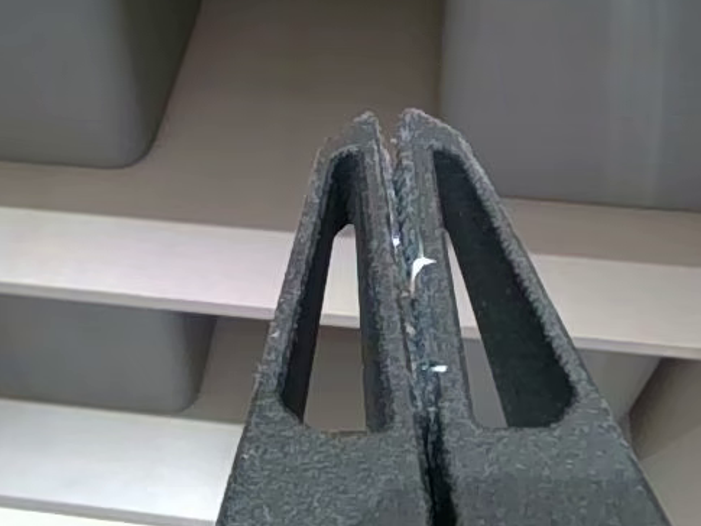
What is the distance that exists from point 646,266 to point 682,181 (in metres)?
0.065

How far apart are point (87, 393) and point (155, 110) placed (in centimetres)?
41.8

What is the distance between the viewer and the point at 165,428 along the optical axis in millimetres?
1029

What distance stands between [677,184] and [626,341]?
4.69 inches

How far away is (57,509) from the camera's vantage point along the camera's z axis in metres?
0.996

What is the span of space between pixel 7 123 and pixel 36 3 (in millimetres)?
132

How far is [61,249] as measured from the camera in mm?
666

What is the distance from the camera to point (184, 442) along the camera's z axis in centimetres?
102.1

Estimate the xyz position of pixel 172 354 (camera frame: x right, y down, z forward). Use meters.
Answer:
(-0.179, 0.088, 0.923)

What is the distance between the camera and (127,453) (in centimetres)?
101.3

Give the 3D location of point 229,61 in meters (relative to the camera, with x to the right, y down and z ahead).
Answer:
(-0.107, -0.174, 0.780)

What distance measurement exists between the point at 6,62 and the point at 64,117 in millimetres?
61

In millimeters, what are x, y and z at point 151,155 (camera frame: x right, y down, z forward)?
(-159, -85, 716)

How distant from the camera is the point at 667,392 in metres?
0.908

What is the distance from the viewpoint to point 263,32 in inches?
31.56

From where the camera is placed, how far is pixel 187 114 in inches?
29.22

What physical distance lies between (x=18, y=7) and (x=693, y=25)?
0.410 m

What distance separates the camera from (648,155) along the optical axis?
634 millimetres
